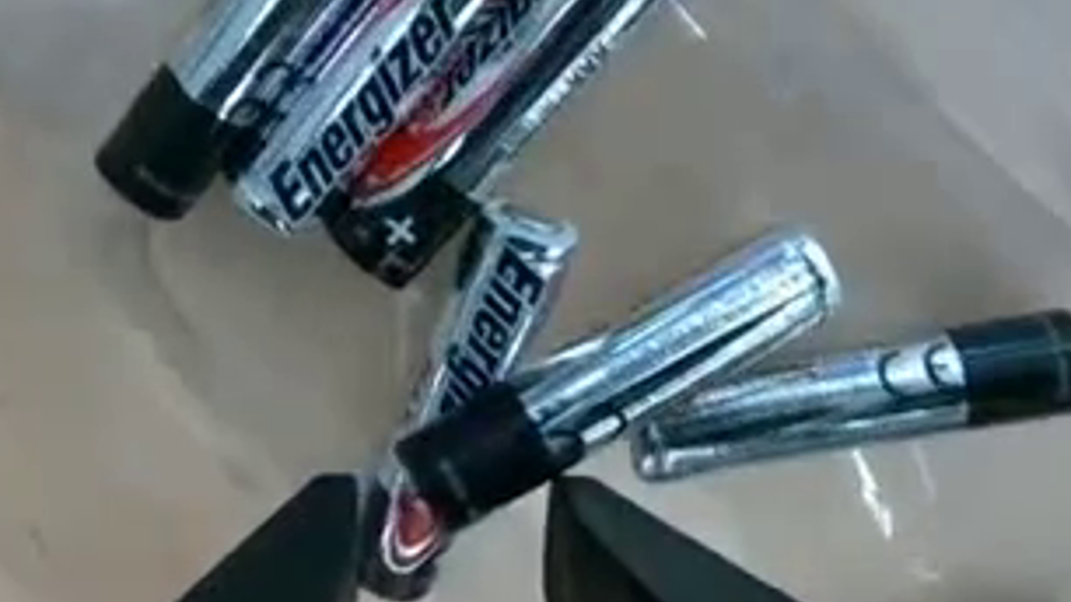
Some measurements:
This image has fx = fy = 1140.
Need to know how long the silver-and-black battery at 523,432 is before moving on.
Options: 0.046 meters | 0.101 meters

0.046 meters

